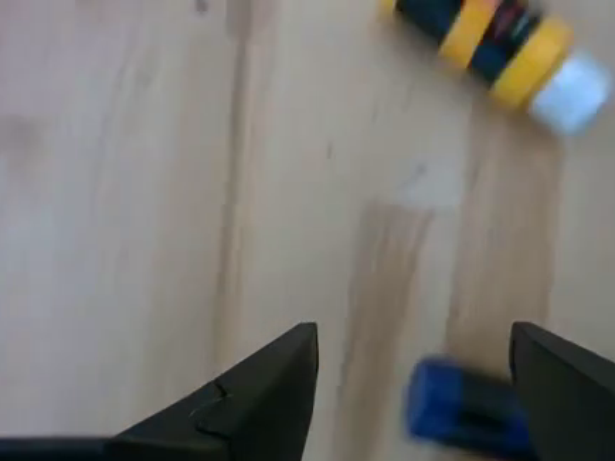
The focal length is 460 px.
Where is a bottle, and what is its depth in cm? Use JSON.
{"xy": [469, 416], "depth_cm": 17.1}
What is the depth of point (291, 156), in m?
0.20
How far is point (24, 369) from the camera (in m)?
0.19
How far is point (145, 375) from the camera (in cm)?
19.6
